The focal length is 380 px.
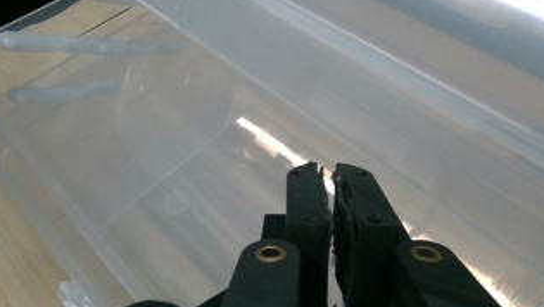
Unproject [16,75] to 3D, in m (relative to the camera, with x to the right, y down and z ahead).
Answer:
(-0.286, -0.087, 0.439)

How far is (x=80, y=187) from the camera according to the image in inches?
13.56

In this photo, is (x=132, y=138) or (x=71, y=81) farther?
(x=71, y=81)

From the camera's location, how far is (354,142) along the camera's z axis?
1.134 ft

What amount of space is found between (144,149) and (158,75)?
0.339 feet

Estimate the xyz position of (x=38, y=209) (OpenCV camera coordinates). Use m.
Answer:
(-0.202, 0.049, 0.334)

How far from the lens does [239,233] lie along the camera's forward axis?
30.5cm

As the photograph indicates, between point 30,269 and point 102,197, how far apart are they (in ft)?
0.251

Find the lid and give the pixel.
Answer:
(446,76)

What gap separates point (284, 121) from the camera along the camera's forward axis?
1.208 feet

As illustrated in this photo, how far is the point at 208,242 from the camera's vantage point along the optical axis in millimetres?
303

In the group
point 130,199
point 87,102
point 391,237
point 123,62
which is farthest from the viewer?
point 123,62

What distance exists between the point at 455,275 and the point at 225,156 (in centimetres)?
29.5

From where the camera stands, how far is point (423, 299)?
5.8 cm

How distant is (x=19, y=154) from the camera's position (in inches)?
14.64

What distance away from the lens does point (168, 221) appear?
316mm

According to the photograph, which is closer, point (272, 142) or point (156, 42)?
point (272, 142)

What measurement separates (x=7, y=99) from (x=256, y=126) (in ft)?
0.900
